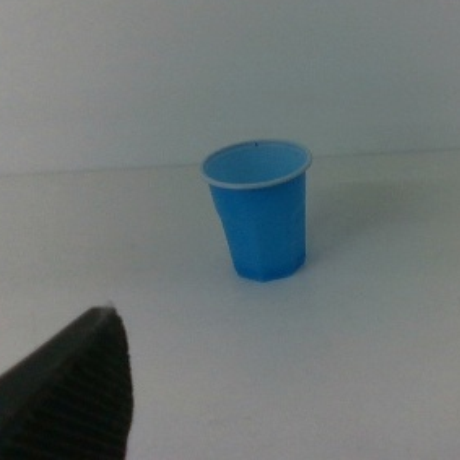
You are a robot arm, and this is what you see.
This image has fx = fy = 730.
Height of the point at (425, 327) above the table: 0 mm
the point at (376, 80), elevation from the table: 76 mm
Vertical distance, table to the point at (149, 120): 53 mm
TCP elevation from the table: 180 mm
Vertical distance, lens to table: 256 mm
